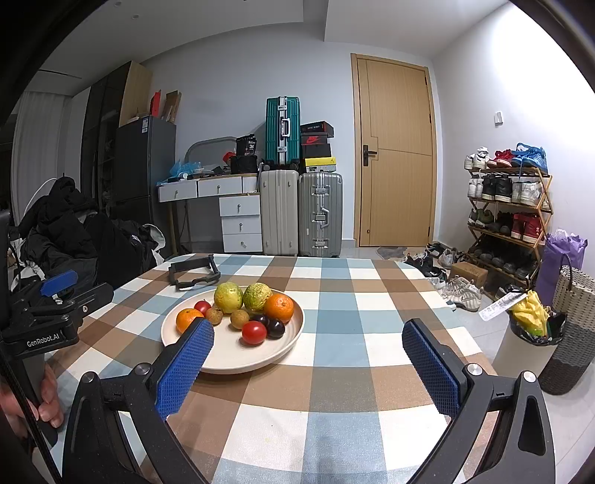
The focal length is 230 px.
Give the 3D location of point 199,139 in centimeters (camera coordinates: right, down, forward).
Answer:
(-116.1, -125.3, 198.8)

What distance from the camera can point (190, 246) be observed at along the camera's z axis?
2.243m

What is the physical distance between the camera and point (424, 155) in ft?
6.914

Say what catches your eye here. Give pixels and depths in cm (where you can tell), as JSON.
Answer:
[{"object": "basket", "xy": [573, 309]}, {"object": "cream plate", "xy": [238, 357], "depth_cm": 24.4}]

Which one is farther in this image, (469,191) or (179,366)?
(469,191)

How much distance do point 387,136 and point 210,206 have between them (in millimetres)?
1992

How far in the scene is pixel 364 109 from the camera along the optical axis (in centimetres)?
195.5

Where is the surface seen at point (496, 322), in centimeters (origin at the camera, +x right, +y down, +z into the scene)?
(109.3, 37.4, 95.4)

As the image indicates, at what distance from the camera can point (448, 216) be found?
2.127 meters

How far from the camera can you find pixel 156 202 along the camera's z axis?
68.82 inches

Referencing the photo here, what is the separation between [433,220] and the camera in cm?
233.0

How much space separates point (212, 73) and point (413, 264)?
9.234 ft

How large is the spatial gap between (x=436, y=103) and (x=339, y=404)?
2958mm

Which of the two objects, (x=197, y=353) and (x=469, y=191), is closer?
(x=197, y=353)

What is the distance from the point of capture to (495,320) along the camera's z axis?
97.5 cm

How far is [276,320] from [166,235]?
2.190 meters

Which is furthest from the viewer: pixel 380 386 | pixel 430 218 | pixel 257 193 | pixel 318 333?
pixel 430 218

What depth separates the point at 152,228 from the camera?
3.180ft
